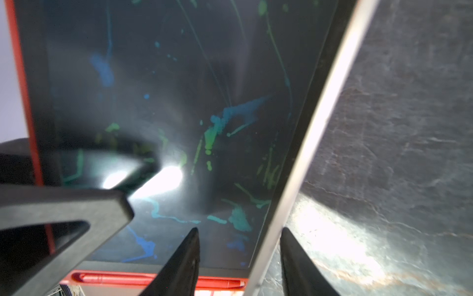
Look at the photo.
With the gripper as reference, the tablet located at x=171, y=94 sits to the left.
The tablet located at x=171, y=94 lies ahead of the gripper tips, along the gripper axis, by 1.8 cm.
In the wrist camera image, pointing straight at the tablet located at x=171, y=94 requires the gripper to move up.
